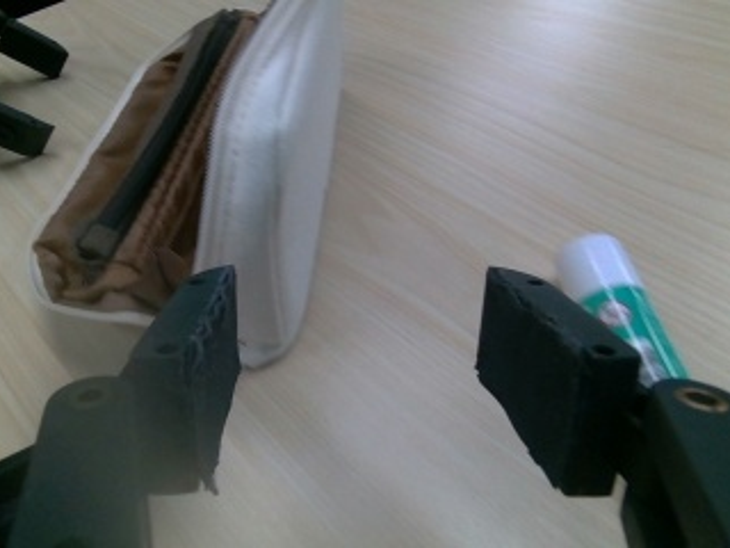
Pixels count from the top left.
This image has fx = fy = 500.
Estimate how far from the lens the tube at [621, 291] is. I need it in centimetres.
The camera sees the tube at [621, 291] at a depth of 18.7 cm.
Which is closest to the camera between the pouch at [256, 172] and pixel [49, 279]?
The pouch at [256, 172] and pixel [49, 279] differ in depth, and the closer of them is the pouch at [256, 172].
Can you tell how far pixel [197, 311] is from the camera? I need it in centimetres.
Pixel [197, 311] has a depth from the camera of 8.0 cm.
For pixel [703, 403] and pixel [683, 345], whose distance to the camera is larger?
Between pixel [683, 345] and pixel [703, 403], the one that lies farther from the camera is pixel [683, 345].
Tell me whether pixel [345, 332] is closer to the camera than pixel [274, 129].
no
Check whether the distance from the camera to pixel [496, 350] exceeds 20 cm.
no
